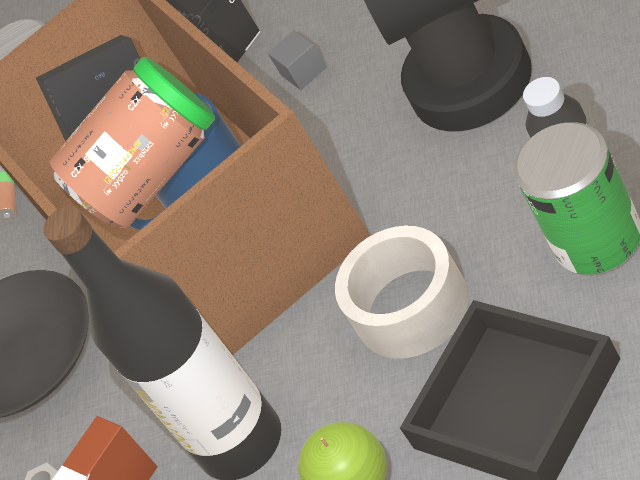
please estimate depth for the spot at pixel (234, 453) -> 1.52 m
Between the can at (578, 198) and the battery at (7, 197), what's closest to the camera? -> the can
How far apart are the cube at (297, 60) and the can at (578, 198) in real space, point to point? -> 0.41 m
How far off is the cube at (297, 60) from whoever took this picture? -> 1.77 m
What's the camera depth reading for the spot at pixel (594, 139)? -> 1.46 m
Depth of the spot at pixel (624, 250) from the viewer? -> 1.51 m
